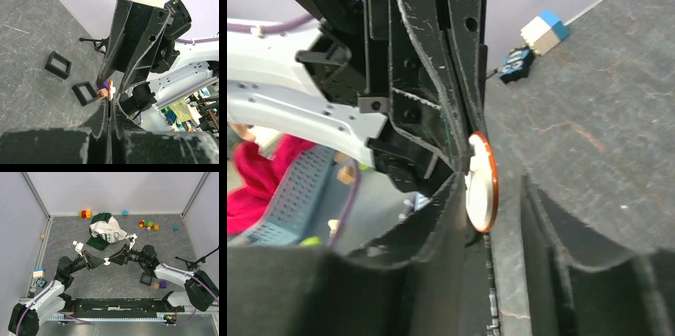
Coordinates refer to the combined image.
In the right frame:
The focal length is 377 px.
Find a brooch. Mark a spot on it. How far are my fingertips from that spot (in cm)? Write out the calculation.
Where the fingertips would meet: at (493, 178), depth ≈ 15.0 cm
Brooch: at (482, 184), depth ≈ 15.3 cm
Forward = object depth − fingertip depth = 15.3 − 15.0 = 0.3 cm
Right of the fingertips ≈ -0.4 cm
Down from the fingertips ≈ 0.3 cm
Distance = √(forward² + right² + down²) = √(0.3² + (-0.4)² + 0.3²) = 0.6 cm
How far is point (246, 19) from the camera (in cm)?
65.3
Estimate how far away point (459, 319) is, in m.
0.408
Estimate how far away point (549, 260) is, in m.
0.069
